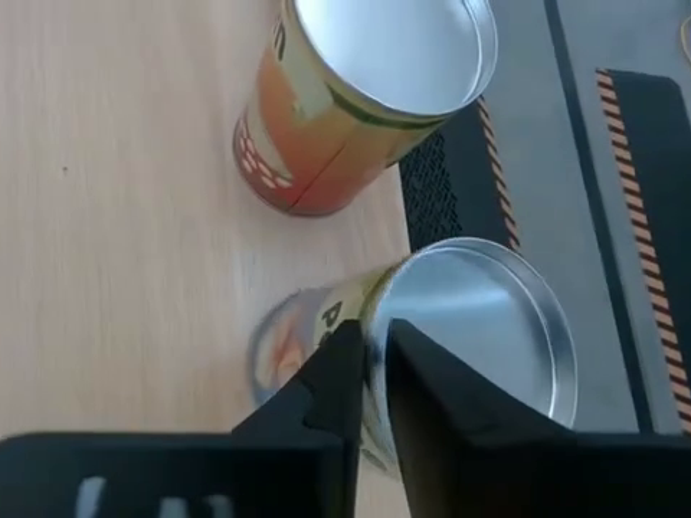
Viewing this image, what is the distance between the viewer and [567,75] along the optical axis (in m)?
1.818

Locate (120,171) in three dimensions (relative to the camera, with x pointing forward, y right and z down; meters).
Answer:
(0.189, -0.094, -0.036)

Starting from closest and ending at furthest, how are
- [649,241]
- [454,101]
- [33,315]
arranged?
[454,101] → [33,315] → [649,241]

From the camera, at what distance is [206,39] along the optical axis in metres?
0.217

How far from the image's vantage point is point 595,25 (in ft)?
6.440

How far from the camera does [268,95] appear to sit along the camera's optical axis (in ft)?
0.511

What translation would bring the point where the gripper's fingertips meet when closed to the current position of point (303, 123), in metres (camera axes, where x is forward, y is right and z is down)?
(0.040, -0.020, -0.062)

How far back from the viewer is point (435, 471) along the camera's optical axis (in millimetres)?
76

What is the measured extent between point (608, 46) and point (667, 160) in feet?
1.737

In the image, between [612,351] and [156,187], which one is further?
[612,351]

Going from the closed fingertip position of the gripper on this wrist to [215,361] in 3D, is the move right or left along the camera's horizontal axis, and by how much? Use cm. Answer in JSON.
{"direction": "left", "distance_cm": 5.9}

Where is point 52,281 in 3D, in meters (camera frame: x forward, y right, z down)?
(0.171, -0.111, 0.008)

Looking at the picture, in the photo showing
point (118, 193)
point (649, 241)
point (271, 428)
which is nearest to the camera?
point (271, 428)

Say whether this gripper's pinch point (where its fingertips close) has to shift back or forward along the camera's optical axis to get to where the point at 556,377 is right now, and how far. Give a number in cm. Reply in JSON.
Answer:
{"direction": "forward", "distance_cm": 1.9}

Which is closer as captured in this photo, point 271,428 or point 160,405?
point 271,428

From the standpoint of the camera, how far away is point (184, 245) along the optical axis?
19.2 centimetres

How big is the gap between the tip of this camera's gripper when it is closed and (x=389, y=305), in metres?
0.010

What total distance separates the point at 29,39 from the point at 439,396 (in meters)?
0.218

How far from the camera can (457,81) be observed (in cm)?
13.7

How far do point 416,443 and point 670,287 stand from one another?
206.7 cm

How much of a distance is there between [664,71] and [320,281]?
8.082 ft

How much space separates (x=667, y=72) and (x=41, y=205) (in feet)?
8.381

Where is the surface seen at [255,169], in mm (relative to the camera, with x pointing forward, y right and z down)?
(194, -38, -38)

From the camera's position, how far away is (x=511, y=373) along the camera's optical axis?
0.126m

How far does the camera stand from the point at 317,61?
0.416 feet

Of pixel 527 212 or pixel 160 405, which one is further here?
pixel 527 212

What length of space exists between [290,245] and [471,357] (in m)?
0.109
